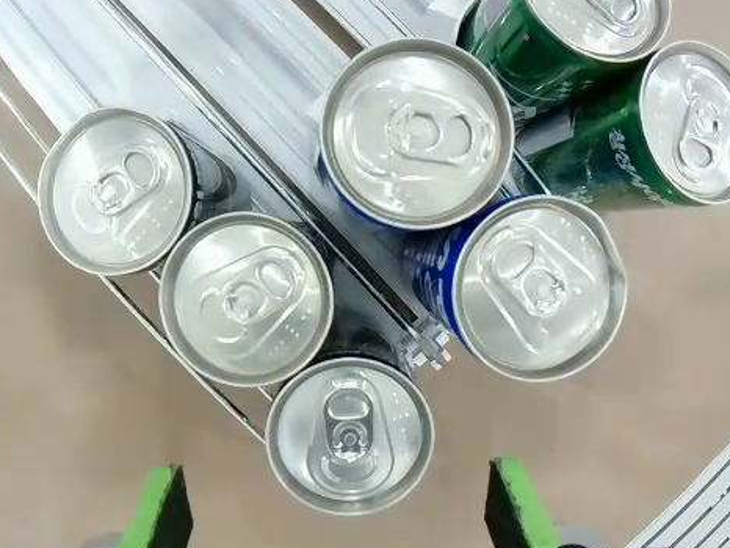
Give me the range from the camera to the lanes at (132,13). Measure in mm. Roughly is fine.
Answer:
The lanes at (132,13) lies at roughly 265 mm from the camera.
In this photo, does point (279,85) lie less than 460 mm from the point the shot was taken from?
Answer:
Yes.
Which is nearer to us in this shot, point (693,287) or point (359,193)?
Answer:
Looking at point (693,287) and point (359,193), what sits nearer the lens is point (359,193).
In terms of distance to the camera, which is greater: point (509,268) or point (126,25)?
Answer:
Between point (126,25) and point (509,268), the one that lies farther from the camera is point (126,25).
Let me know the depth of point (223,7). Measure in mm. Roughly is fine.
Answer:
The camera is separated from point (223,7) by 268 mm.
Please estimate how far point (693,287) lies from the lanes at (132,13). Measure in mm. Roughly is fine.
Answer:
The estimated distance from the lanes at (132,13) to point (693,287) is 357 mm.
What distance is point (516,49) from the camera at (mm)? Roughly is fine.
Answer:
Relative to the camera, point (516,49) sits at a depth of 168 mm.
